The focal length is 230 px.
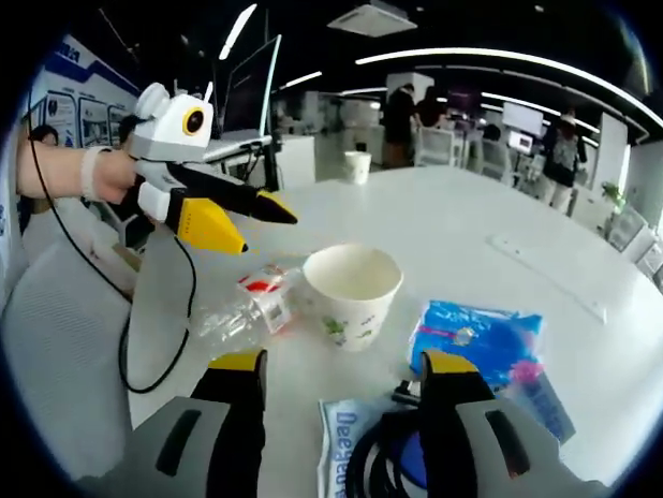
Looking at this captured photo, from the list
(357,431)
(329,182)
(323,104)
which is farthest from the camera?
(323,104)

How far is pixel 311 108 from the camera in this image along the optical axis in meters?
3.98

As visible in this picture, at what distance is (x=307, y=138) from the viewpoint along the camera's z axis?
1.78 meters

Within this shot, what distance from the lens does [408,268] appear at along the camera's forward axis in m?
0.29

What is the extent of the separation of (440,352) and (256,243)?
32.0 centimetres

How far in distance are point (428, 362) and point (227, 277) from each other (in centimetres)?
26.8

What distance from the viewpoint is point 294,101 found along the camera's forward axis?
151.50 inches

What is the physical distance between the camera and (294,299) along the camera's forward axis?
0.684 feet

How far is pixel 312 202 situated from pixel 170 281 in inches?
13.06

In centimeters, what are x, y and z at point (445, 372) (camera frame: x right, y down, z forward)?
(4.9, 5.3, 7.8)

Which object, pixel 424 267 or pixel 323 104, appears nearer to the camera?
pixel 424 267

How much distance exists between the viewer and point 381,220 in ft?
1.36

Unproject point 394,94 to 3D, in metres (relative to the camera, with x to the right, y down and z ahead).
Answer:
(0.894, -2.261, 2.683)

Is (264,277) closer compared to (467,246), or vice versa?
(264,277)

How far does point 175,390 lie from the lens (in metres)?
0.14

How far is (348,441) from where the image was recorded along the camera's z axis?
110 mm

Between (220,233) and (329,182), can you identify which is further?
(329,182)

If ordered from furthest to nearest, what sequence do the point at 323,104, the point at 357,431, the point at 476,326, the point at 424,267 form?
the point at 323,104
the point at 424,267
the point at 476,326
the point at 357,431

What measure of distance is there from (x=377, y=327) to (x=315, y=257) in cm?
7.7

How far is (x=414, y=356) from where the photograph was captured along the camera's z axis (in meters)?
0.16

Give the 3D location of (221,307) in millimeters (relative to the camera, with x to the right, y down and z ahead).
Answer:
(-129, 68, 238)

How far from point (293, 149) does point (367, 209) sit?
5.233ft

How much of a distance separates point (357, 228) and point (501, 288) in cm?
25.3
